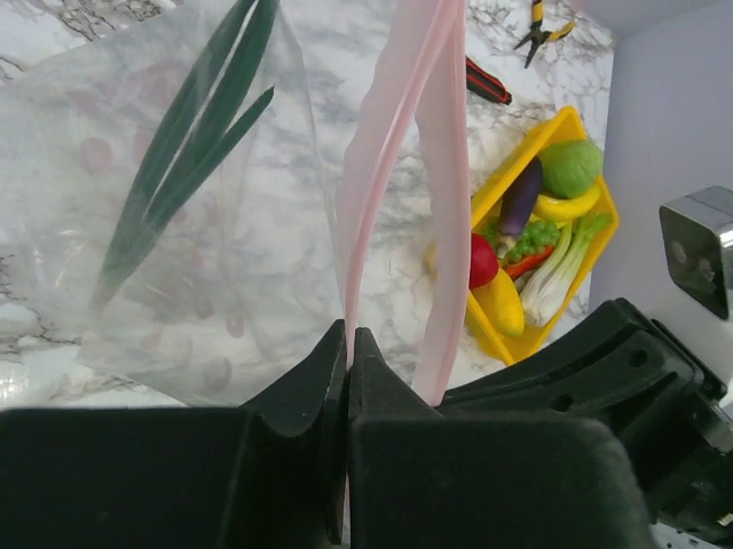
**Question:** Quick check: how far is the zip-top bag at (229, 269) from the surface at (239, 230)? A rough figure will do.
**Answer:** 44 millimetres

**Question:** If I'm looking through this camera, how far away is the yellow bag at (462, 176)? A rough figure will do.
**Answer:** not in this picture

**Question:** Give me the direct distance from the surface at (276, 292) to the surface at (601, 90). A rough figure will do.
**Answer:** 761 millimetres

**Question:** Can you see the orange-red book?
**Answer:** nope

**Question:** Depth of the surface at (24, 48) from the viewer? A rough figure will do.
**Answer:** 378 millimetres

